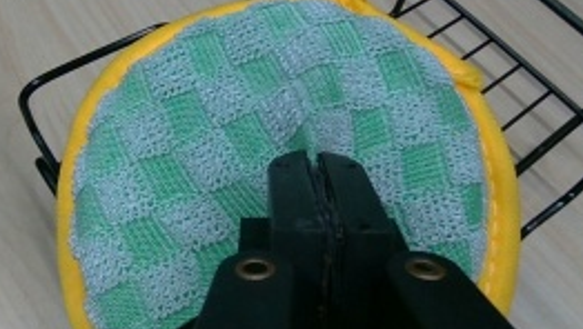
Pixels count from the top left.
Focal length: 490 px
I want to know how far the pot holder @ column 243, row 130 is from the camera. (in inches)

The depth is 5.3 inches.

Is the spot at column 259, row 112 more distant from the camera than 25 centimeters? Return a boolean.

False

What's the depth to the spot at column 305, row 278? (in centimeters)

Around 8.0 centimeters.

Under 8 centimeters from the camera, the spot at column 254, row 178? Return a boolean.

False

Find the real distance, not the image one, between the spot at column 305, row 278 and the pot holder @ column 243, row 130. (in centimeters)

My estimate is 6.3 centimeters.

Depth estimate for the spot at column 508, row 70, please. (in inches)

10.5 inches.

